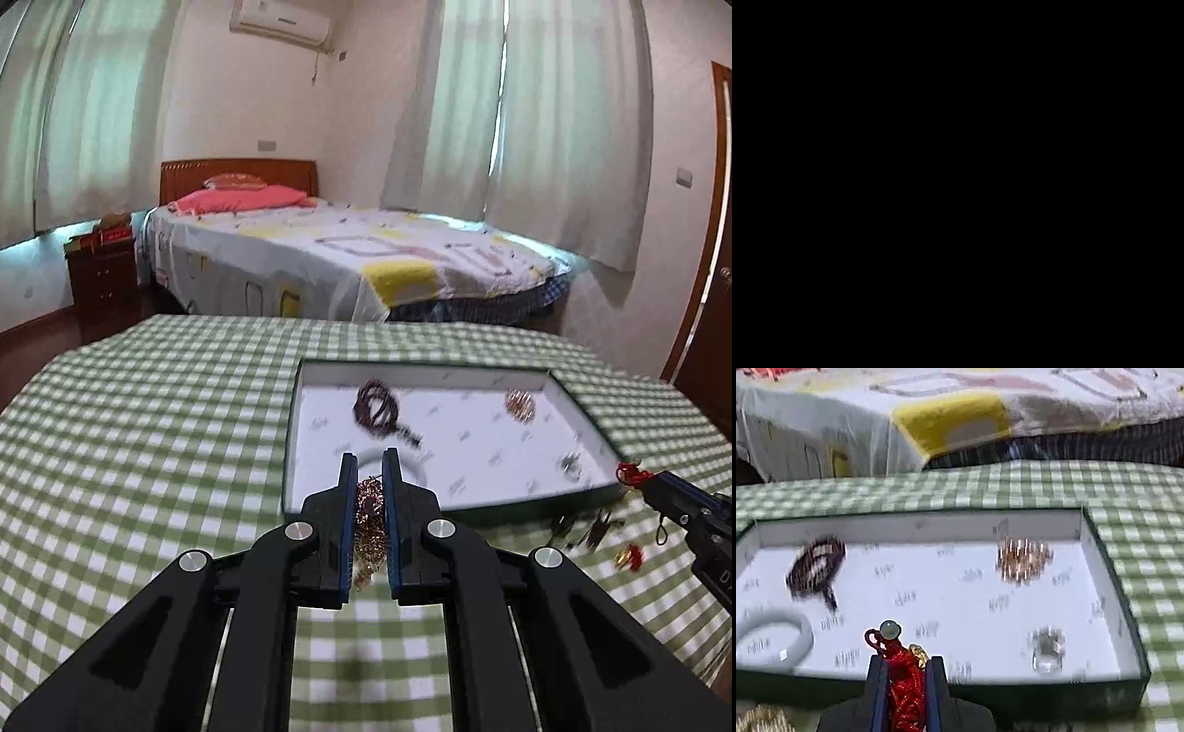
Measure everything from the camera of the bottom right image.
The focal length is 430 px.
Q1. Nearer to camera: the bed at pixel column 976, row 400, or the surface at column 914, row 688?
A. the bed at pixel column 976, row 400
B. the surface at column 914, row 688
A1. B

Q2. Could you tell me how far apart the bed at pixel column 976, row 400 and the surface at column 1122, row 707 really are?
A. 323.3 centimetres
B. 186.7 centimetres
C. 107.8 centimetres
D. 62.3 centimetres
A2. D

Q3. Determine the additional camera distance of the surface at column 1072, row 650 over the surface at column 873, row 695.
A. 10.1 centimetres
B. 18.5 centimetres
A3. B

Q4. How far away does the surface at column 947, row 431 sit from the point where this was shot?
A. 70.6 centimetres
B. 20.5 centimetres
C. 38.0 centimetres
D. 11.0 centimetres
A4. A

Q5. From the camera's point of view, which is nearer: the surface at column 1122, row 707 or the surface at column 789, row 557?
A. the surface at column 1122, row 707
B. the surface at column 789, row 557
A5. A

